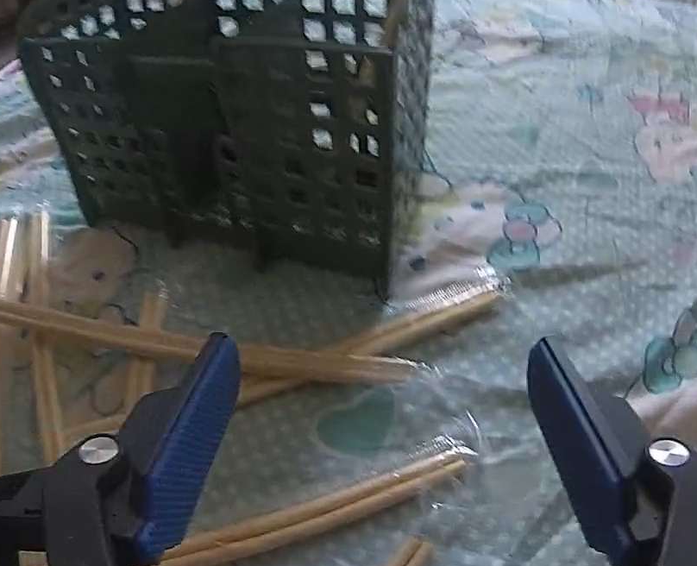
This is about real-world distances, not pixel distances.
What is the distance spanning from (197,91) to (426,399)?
0.140 m

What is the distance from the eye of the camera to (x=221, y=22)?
0.228 meters

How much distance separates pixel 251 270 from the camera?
23.5 centimetres

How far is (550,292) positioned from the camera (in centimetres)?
21.3

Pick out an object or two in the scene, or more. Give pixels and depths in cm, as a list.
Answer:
- cartoon-print tablecloth (691, 182): 25.1 cm
- dark green lattice holder (251, 113): 17.8 cm

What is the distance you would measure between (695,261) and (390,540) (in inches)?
7.31

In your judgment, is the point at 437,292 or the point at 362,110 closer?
the point at 362,110

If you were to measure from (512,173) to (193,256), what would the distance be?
0.549 feet

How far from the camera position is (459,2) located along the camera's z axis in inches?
16.59

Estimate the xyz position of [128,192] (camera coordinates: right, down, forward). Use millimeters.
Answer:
(-109, -42, 242)

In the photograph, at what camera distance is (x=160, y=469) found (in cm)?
7.9

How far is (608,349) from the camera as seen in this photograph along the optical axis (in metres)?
0.191

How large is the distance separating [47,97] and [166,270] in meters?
0.101

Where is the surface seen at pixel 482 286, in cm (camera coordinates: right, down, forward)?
(5.5, 0.2, 21.4)

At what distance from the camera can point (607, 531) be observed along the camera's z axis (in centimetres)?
7.0

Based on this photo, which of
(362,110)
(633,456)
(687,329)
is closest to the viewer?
(633,456)

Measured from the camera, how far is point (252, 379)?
196mm
